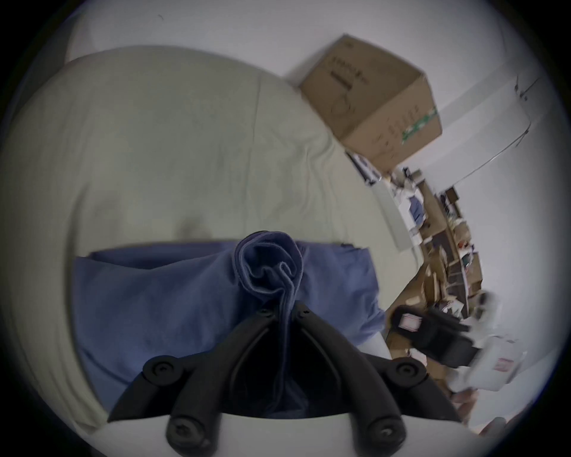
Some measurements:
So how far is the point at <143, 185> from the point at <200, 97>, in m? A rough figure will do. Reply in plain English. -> Estimated: 0.27 m.
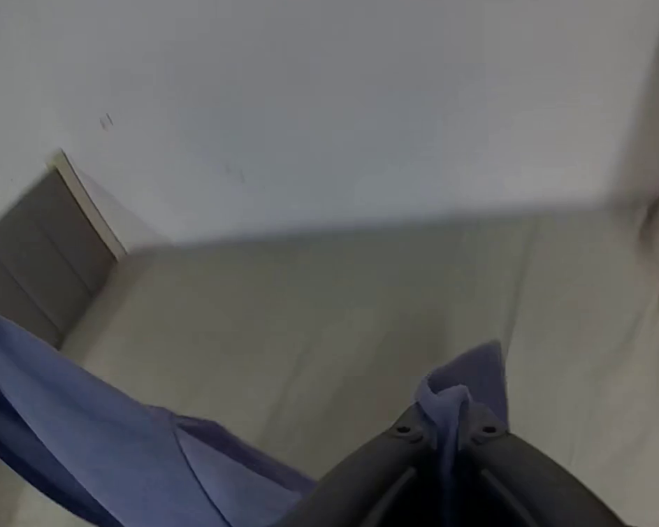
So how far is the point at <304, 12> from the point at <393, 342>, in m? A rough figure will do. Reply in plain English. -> Estimated: 0.58 m.
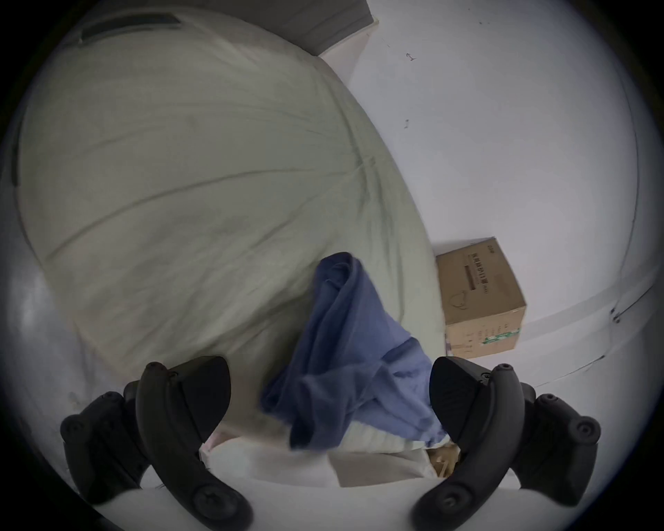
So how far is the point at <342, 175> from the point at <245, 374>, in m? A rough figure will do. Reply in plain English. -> Estimated: 0.28 m.
